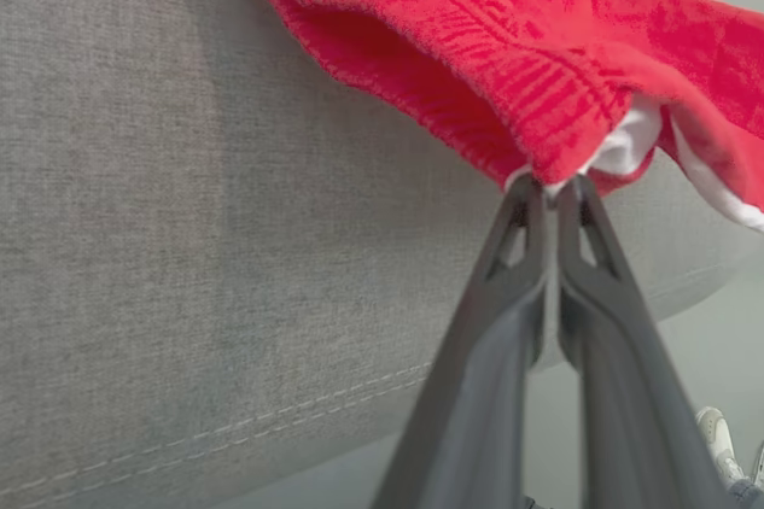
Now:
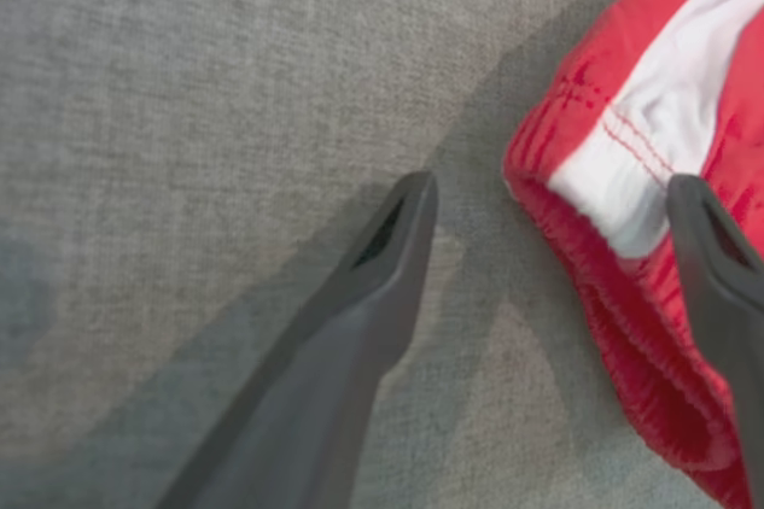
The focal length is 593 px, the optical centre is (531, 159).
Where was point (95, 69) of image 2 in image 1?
out of view
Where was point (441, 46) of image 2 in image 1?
out of view
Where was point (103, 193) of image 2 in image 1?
out of view
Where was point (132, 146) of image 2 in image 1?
out of view
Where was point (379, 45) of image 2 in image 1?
out of view
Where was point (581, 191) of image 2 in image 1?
moved
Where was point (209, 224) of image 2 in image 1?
out of view
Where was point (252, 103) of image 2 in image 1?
out of view
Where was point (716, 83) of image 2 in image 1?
out of view
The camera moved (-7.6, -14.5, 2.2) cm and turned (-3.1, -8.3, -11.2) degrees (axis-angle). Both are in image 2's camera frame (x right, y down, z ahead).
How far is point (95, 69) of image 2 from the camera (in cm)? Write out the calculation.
In image 1: out of view, so can't triangulate
Depth ~ 7.7 cm
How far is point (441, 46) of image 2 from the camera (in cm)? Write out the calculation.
In image 1: out of view, so can't triangulate
Depth ~ 11.8 cm
